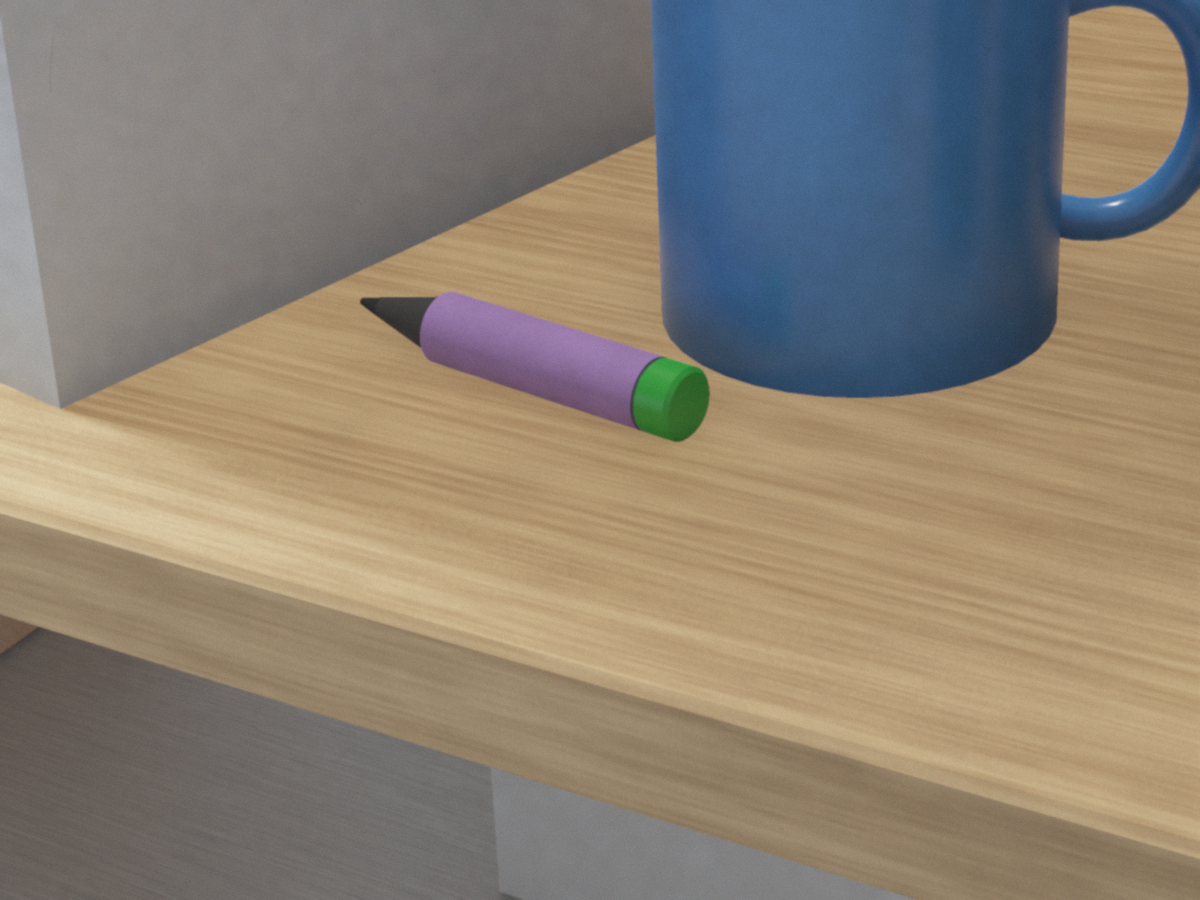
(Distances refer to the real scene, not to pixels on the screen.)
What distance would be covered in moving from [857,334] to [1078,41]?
236 mm

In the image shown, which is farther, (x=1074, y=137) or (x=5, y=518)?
(x=1074, y=137)

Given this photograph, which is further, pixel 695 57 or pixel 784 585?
pixel 695 57

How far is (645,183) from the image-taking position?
707mm

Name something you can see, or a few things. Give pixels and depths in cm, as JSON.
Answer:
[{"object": "marker", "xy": [552, 361], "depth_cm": 58.7}]

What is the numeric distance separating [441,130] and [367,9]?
43 millimetres

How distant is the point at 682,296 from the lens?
61.1 centimetres

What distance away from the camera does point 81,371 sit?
607 mm

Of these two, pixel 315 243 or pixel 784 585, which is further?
pixel 315 243

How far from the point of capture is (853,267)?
58.0 centimetres

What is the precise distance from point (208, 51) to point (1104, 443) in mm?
216

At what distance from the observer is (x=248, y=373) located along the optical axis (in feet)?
2.027

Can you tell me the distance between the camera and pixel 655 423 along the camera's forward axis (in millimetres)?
573

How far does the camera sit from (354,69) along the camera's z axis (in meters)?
0.644

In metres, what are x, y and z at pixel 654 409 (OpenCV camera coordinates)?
(0.011, -0.009, 0.572)

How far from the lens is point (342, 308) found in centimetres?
64.7

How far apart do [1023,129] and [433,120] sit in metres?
0.160

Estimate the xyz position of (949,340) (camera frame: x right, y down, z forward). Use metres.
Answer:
(0.076, -0.024, 0.591)
